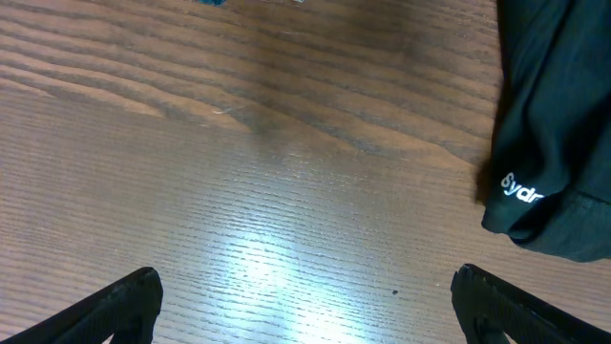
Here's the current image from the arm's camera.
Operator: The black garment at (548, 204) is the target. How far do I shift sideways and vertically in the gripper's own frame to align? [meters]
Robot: 0.147 meters to the right / 0.027 meters down
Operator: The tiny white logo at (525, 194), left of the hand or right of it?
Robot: Right
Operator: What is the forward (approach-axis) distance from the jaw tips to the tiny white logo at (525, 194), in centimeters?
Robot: ~8.5 centimeters
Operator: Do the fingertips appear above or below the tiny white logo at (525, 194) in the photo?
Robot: Below
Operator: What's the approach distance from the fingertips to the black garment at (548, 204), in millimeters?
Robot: ~89 millimeters
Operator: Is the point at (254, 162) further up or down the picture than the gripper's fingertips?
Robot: Up
